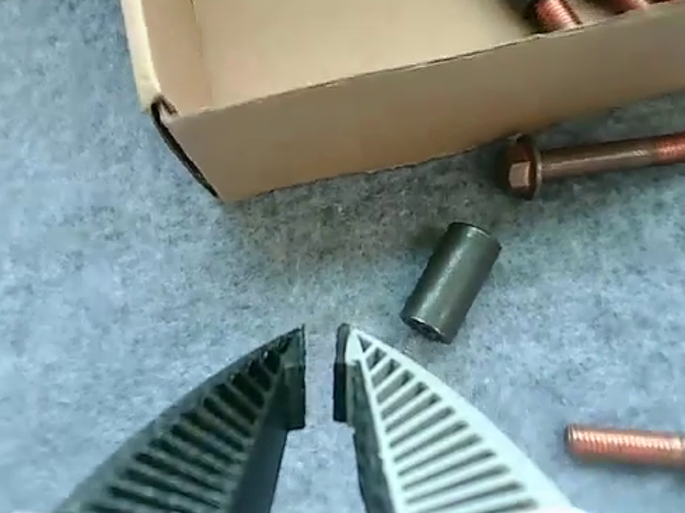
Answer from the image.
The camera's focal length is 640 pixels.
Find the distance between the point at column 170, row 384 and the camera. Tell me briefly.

Roughly 19.1 cm.

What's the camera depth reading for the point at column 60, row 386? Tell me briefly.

About 19.2 cm.

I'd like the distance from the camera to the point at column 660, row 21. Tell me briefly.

Roughly 14.9 cm.

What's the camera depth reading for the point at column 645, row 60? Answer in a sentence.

I'd estimate 16.9 cm.

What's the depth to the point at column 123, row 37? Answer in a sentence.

It's roughly 21.5 cm from the lens.

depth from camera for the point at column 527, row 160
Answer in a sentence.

That's 18.6 cm.

